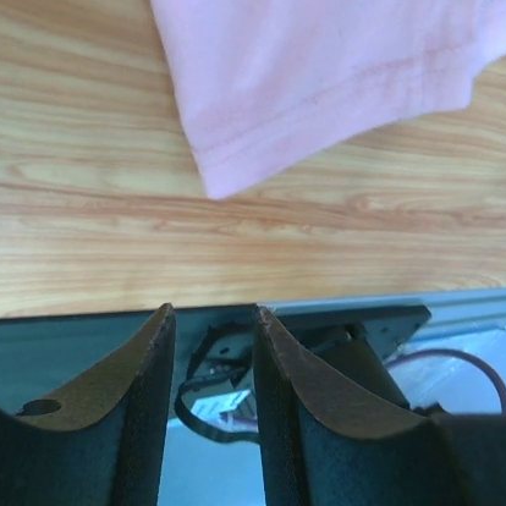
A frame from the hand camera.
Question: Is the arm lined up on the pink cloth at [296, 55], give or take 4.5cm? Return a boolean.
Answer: False

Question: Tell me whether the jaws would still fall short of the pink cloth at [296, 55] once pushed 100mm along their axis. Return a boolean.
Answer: False

